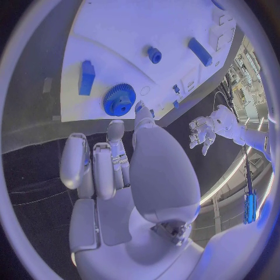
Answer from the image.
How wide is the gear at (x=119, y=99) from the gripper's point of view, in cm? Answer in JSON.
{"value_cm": 5.6}

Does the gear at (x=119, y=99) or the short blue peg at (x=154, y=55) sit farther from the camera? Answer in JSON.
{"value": "gear"}

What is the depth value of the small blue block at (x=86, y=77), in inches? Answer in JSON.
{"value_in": 2.1}

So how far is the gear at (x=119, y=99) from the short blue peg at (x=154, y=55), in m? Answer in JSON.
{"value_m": 0.073}

